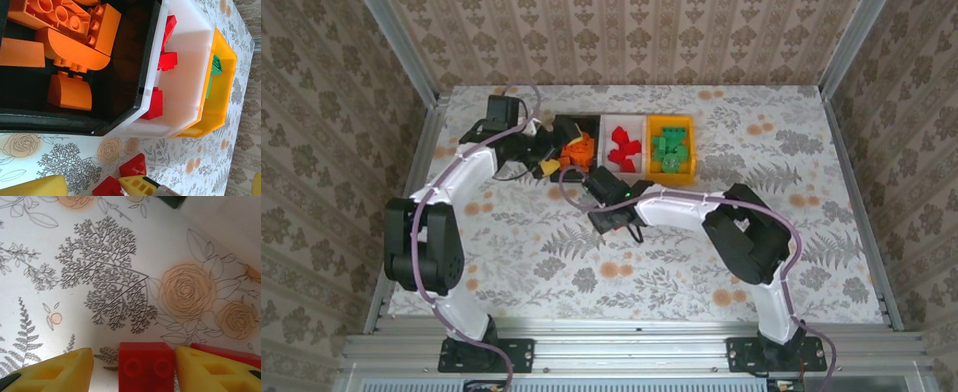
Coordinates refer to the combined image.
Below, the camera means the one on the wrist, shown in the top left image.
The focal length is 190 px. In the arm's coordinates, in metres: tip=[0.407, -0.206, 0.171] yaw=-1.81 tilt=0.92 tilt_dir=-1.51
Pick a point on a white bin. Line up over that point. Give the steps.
White bin: pixel (185, 70)
Where the gripper would land: (54, 135)
Gap right in the picture ≈ 0.189 m
Gap up in the picture ≈ 0.057 m
Picture right, in the arm's axes = (cos(yaw), sin(yaw)) = (cos(-1.81), sin(-1.81)) = (-0.237, -0.972)
Picture up, in the arm's axes = (-sin(yaw), cos(yaw)) = (0.972, -0.237)
Move = gap right · picture right + gap up · picture up = 0.189 · (-0.237, -0.972) + 0.057 · (0.972, -0.237) = (0.011, -0.197) m
Target = tip + move = (0.407, -0.206) + (0.011, -0.197) = (0.418, -0.403) m
Distance to move = √(0.011² + (-0.197)²) = 0.197 m
Lined up to begin with (within 0.02 m)? 0.197 ≥ 0.02, so no
